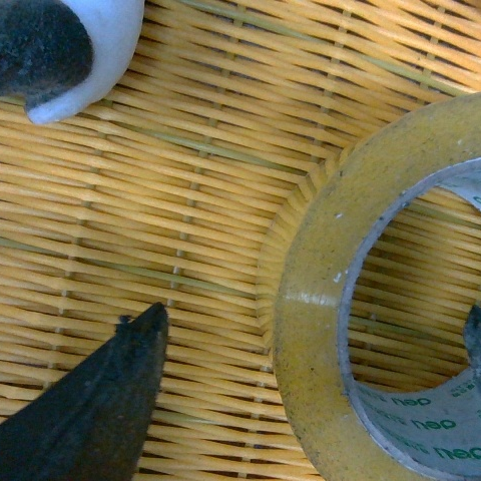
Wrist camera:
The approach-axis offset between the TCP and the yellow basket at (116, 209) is 38 mm.
